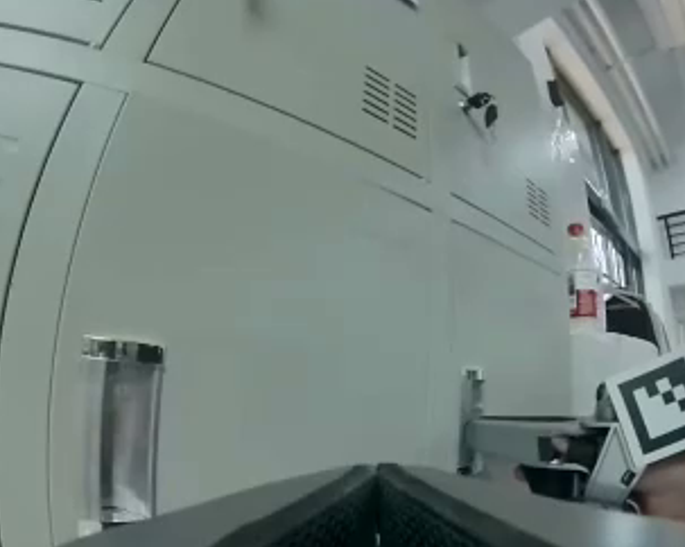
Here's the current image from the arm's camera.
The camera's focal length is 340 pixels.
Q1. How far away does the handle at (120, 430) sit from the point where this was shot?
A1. 15.3 centimeters

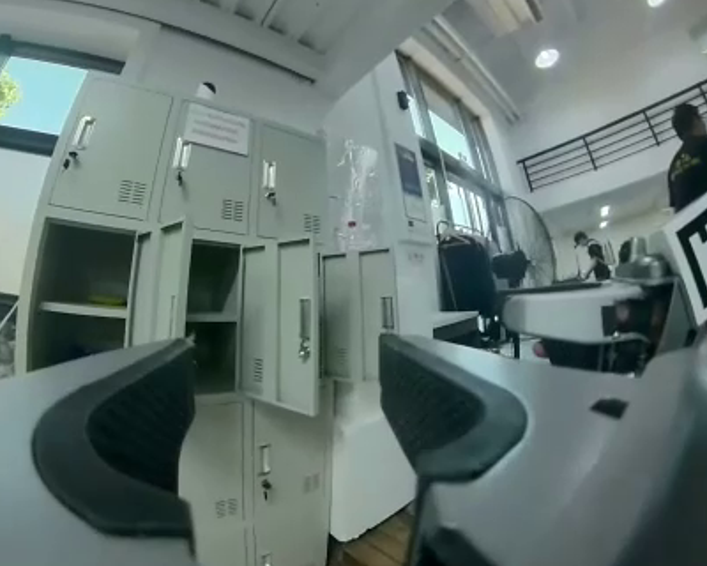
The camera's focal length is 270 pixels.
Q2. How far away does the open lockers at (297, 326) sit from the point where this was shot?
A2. 64.0 centimeters

